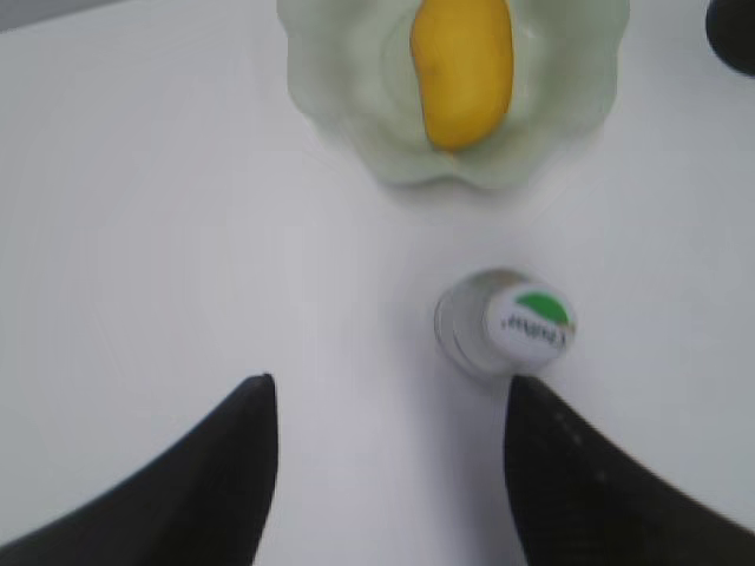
Question: Operator check: the bottle located at [504, 324] left or right of TCP? Answer in JSON.
Answer: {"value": "right"}

Question: How far ahead of the fingertips is the bottle located at [504, 324], measured along the gripper's pointing direction? (in cm) Answer in JSON.
Answer: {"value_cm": 9.7}

